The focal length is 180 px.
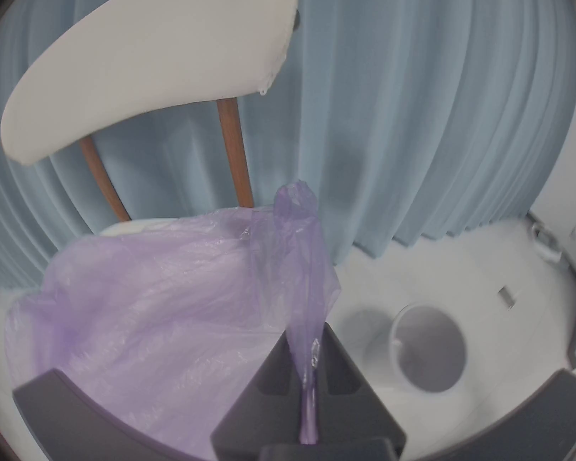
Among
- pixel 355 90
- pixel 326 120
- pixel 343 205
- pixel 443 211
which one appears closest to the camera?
pixel 355 90

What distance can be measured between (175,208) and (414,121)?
2.243ft

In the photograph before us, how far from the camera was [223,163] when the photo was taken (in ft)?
1.081

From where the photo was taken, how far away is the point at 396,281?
0.674 metres

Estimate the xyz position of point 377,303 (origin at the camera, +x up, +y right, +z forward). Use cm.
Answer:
(-27.6, 33.1, 61.5)

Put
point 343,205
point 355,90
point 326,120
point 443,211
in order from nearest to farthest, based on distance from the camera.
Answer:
1. point 355,90
2. point 326,120
3. point 343,205
4. point 443,211

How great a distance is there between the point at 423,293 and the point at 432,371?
0.362 metres

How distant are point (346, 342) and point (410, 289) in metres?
0.355

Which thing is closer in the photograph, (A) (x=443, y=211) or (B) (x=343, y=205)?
(B) (x=343, y=205)

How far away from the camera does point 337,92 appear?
1.057 feet

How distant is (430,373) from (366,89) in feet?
2.319

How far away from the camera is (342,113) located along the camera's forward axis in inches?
13.78

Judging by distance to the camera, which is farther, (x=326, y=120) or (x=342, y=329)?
(x=342, y=329)

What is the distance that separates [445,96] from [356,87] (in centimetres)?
24.7

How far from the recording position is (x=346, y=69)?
0.928 feet

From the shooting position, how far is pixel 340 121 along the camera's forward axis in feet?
1.189

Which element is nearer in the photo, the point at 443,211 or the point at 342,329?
the point at 342,329

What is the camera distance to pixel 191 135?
0.936ft

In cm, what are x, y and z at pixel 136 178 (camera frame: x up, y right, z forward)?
(11.1, -33.2, 33.3)

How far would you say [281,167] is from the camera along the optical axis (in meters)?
0.404

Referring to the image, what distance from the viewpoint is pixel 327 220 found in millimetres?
603

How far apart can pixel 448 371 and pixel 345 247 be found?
485mm

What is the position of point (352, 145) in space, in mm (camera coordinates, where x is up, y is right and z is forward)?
(197, 146, 383)
